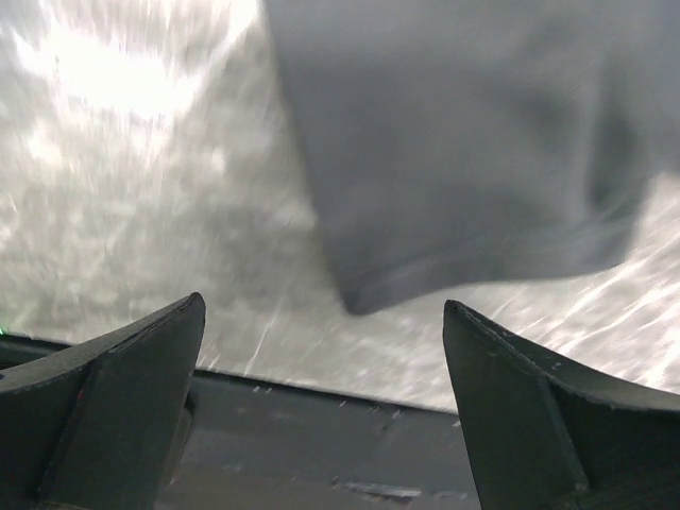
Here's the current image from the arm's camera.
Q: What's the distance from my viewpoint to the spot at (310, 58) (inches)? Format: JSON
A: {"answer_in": 5.4}
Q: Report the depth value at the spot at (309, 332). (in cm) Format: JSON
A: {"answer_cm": 19.8}
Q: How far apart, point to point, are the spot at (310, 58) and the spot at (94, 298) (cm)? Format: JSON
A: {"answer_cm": 13.1}
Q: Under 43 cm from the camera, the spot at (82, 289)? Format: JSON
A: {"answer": true}
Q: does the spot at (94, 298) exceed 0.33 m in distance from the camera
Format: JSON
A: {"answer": false}
